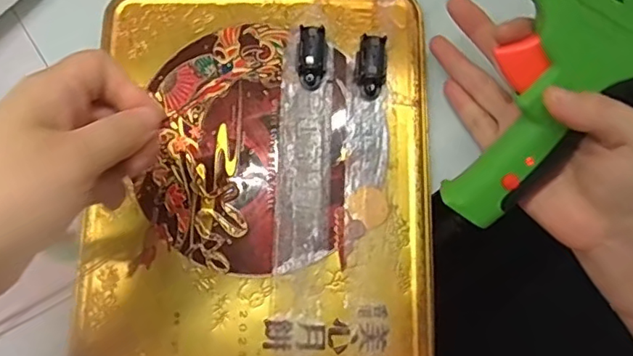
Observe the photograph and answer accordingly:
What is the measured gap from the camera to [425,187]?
313 millimetres

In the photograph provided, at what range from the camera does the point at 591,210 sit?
27.9 cm

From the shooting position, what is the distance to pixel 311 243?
30.7cm

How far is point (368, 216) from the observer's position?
309 mm

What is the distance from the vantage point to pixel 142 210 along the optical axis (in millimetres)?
314

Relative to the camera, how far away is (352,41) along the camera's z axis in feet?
1.089

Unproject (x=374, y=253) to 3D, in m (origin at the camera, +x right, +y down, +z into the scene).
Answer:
(0.032, 0.041, 0.306)

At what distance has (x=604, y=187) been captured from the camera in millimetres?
268

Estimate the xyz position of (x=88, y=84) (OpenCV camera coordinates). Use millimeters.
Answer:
(-94, -39, 229)

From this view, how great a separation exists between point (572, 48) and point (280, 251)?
0.580ft

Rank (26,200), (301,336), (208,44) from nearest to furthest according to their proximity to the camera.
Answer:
1. (26,200)
2. (301,336)
3. (208,44)

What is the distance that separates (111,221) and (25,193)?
0.125 m

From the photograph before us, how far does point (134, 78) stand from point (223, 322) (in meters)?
0.152

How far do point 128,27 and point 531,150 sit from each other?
24.2 cm

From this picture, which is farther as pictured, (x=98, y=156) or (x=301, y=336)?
(x=301, y=336)

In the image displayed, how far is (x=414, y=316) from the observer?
11.75 inches

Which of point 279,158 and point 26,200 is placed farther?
point 279,158

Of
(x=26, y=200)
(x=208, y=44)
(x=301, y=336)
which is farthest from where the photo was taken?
(x=208, y=44)

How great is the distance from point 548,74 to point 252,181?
6.42 inches

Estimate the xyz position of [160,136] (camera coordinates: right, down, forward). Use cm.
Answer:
(-9.0, -2.4, 32.2)

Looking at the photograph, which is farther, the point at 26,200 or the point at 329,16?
the point at 329,16

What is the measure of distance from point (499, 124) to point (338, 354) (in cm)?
15.5

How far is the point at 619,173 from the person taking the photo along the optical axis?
26.0 cm
